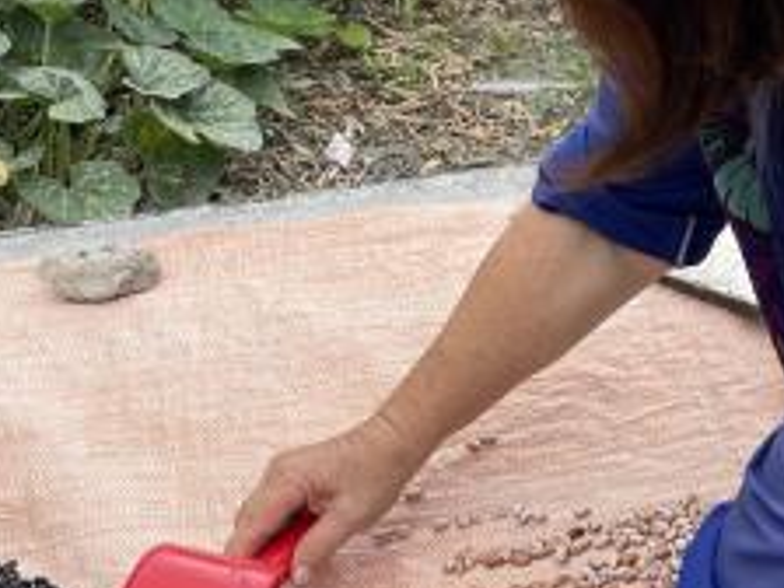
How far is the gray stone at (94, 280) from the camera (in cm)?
264.1
